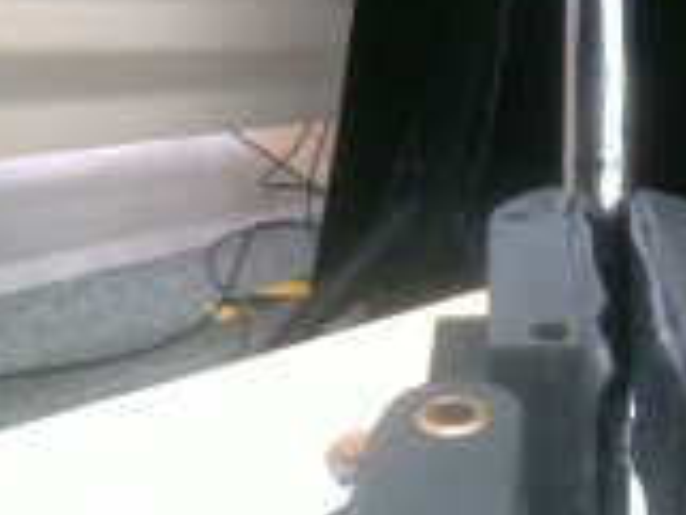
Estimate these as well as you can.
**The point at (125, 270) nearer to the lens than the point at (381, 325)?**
no

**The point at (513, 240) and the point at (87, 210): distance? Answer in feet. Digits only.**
5.9

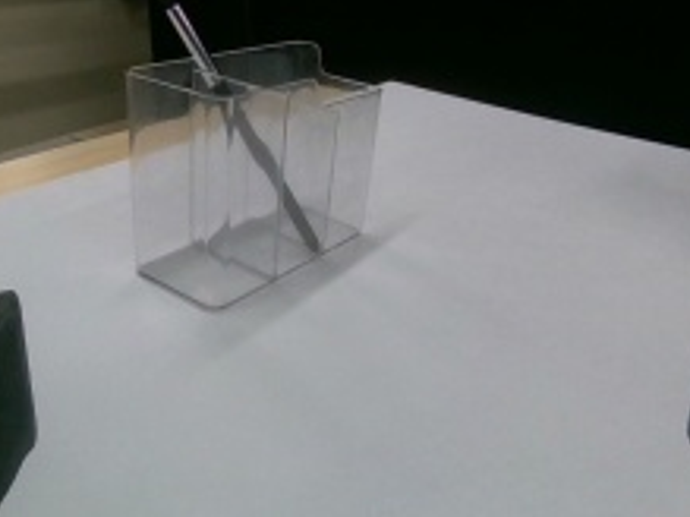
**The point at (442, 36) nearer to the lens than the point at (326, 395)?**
no

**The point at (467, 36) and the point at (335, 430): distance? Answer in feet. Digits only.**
4.1

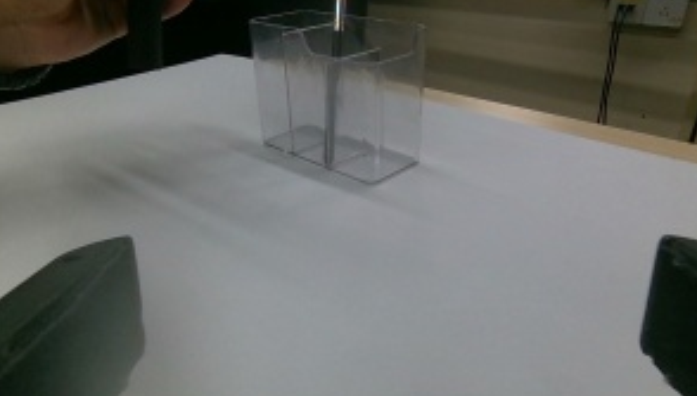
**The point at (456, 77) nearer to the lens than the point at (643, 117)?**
no

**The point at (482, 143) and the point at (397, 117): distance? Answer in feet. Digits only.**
0.3

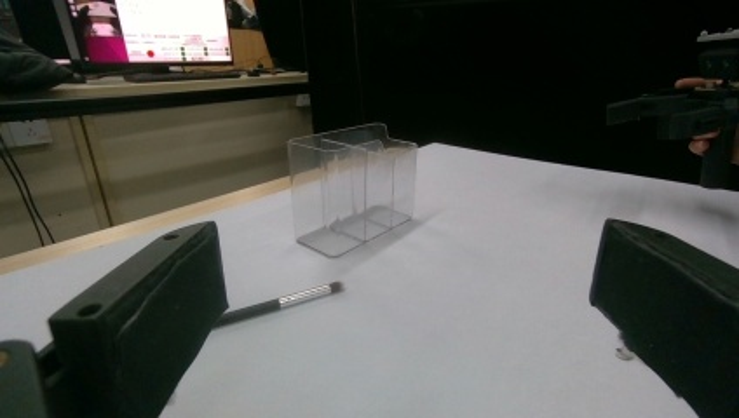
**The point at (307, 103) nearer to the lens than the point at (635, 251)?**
no

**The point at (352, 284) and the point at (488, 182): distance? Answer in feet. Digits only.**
1.0

